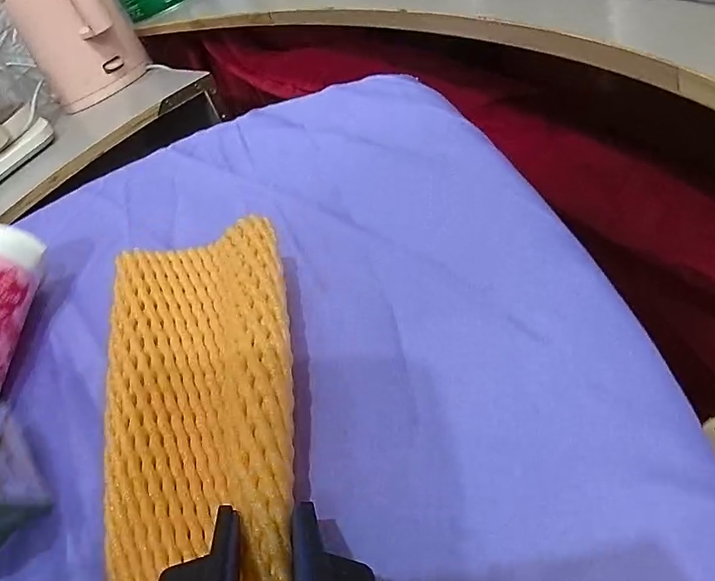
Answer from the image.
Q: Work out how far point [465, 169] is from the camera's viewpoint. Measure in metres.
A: Close to 0.225 m.
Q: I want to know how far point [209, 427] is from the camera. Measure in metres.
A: Somewhere near 0.140 m.
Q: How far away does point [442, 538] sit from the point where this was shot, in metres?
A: Point [442, 538] sits about 0.116 m away.
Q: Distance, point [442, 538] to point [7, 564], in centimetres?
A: It comes to 14.5 cm.
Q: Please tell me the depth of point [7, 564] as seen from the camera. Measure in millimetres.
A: 127 mm.
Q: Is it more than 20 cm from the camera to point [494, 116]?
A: Yep
